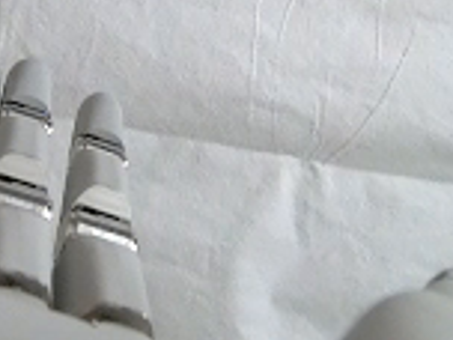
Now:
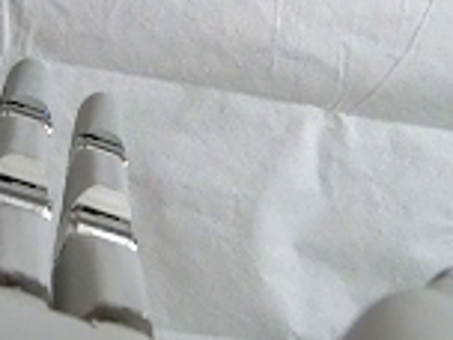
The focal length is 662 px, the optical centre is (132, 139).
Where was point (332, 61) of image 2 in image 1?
[307, 110]
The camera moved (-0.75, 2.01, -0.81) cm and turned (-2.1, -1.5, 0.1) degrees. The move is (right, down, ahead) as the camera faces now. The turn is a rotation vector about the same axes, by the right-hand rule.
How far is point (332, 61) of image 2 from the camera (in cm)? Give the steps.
Match in image 1: (307, 110)
Lens distortion: small, but non-square pixels can throw off triangulation
Depth: about 62.1 cm
